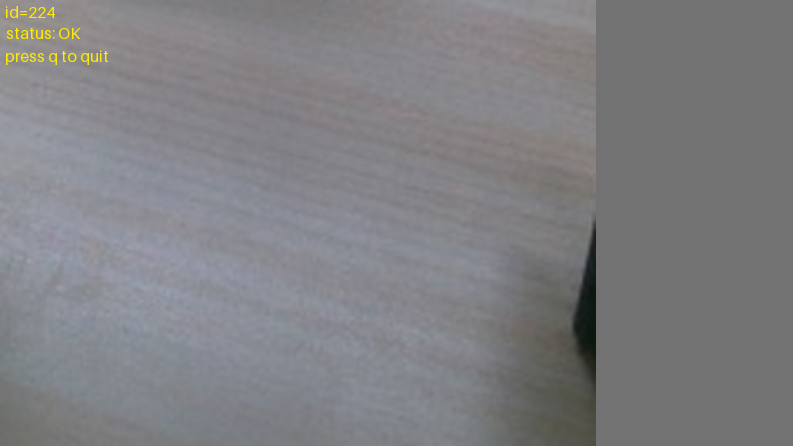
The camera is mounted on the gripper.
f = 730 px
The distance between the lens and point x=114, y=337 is 10.1 cm.
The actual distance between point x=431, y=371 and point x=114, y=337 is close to 4.4 cm.
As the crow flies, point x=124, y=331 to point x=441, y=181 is 5.4 cm.
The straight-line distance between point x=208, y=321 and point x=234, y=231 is 1.4 cm.
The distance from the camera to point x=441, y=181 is 11.8 cm.
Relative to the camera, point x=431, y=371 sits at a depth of 10.7 cm.
